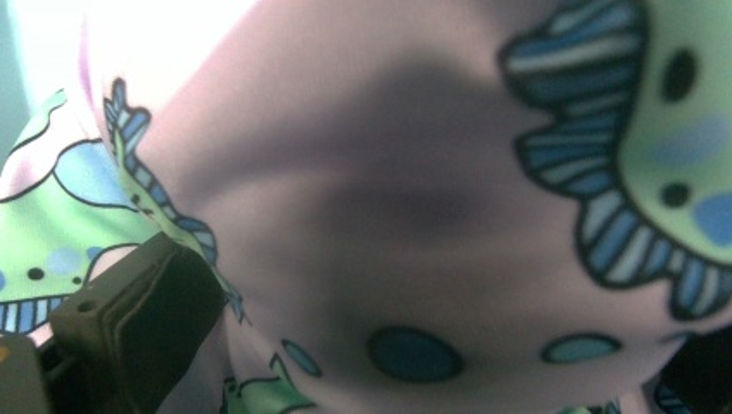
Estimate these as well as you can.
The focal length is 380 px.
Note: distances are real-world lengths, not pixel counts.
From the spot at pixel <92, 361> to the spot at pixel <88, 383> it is 5mm.
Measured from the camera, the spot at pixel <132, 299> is 63mm away.
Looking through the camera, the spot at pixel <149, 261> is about 71mm away.
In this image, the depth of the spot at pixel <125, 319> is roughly 60mm.
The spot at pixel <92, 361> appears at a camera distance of 60mm.
